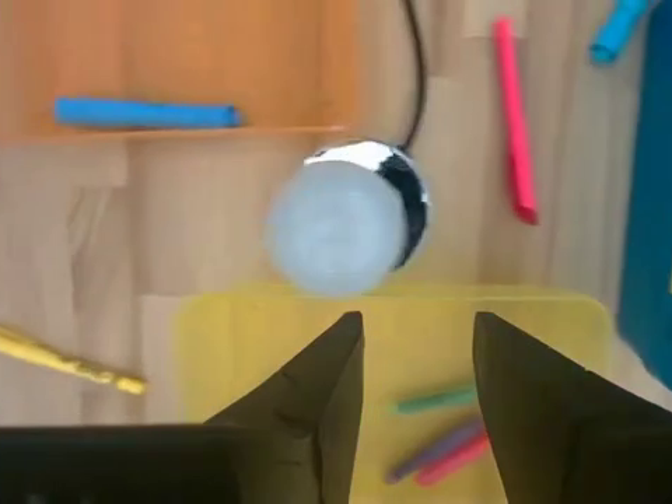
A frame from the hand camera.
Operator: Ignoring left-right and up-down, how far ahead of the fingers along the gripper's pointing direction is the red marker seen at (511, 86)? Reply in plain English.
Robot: Approx. 23 cm.
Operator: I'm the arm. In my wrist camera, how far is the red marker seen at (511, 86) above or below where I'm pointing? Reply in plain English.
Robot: Moving 6 cm up aligns it.
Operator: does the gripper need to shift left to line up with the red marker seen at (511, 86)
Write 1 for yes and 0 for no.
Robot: 0
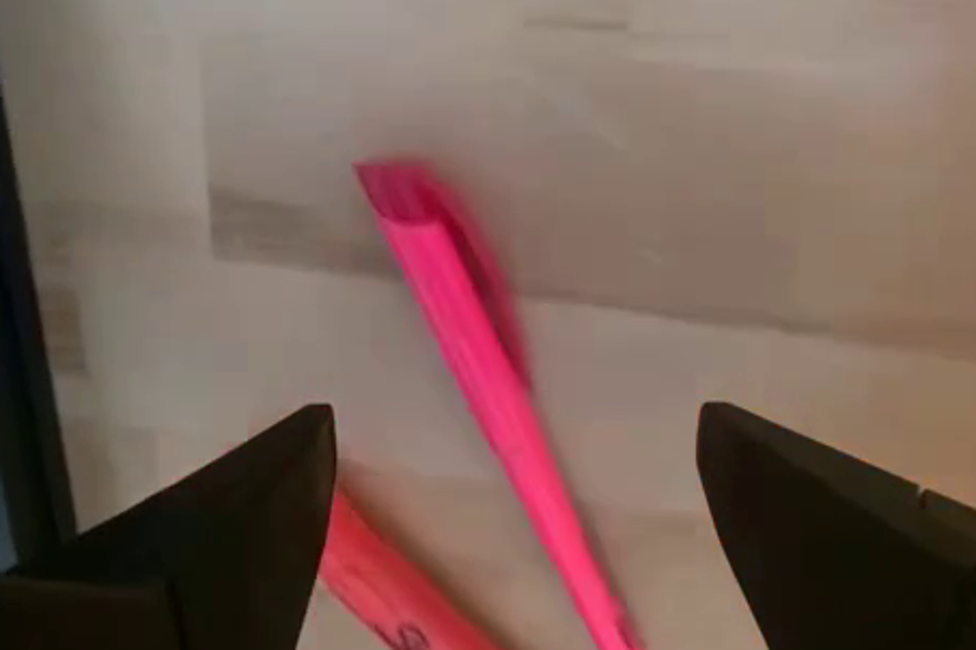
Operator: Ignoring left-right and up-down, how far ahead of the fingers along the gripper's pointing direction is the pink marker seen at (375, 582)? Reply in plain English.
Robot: Approx. 3 cm.
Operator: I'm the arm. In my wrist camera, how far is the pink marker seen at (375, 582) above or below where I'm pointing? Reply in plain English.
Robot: Moving 6 cm down aligns it.
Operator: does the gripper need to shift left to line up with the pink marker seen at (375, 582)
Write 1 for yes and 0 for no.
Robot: 1
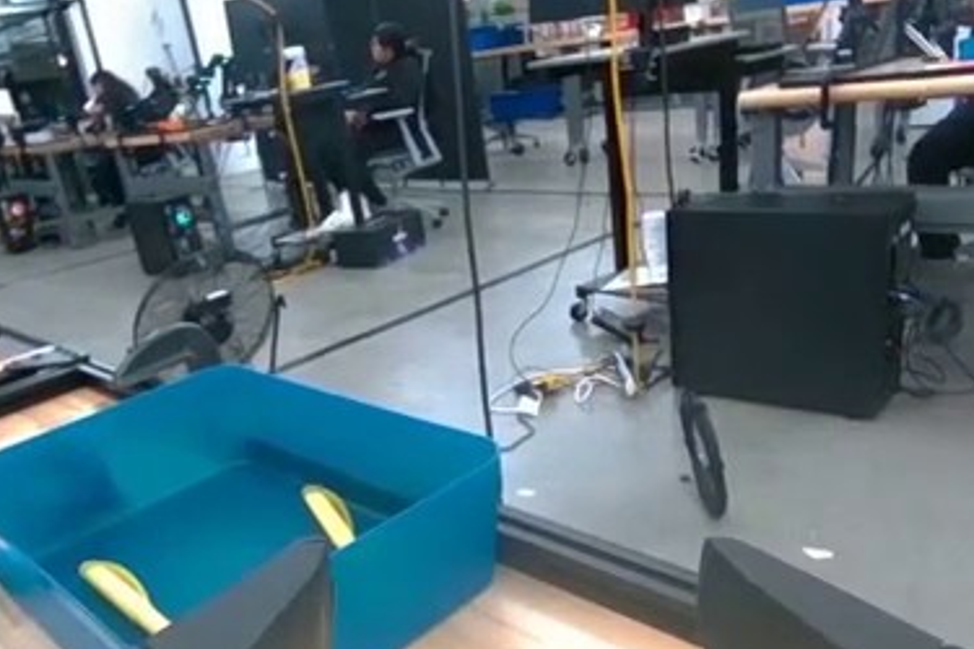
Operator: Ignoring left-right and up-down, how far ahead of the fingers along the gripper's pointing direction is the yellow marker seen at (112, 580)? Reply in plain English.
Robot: Approx. 28 cm.
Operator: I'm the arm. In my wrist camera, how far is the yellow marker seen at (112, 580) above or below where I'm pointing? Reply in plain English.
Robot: Moving 16 cm down aligns it.
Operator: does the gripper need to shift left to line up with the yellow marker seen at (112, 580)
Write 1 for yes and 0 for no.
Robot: 1
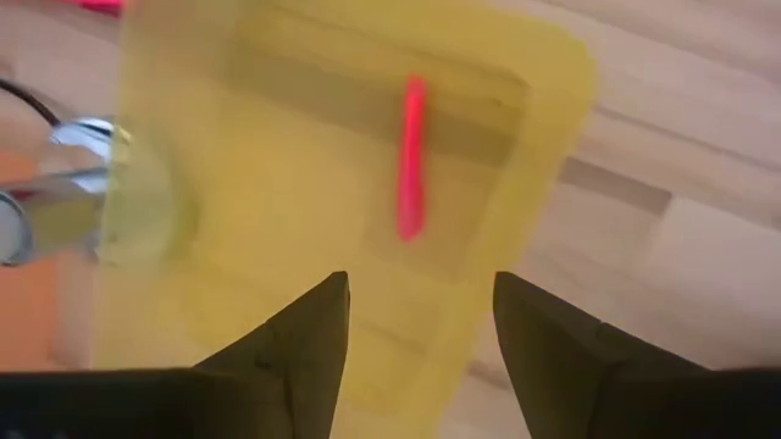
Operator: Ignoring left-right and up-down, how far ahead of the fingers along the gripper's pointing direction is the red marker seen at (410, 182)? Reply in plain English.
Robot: Approx. 12 cm.
